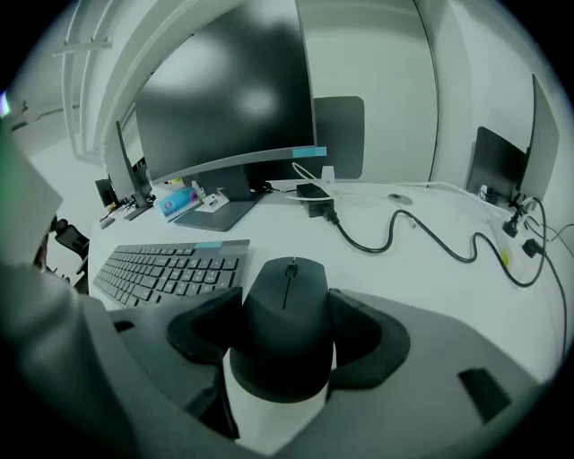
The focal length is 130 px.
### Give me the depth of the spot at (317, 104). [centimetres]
28.6 centimeters

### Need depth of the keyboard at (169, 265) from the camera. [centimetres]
16.0 centimeters

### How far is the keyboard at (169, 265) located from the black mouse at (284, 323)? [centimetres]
19.8 centimeters

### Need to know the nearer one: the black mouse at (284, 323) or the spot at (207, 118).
the black mouse at (284, 323)

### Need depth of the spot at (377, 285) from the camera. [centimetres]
13.0 centimeters

